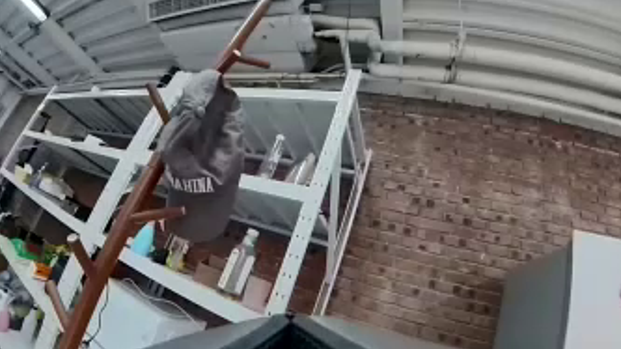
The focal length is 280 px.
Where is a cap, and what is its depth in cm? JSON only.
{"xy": [202, 133], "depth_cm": 39.3}
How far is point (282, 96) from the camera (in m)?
1.153
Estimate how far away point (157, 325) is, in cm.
87.8
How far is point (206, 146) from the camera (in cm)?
40.1
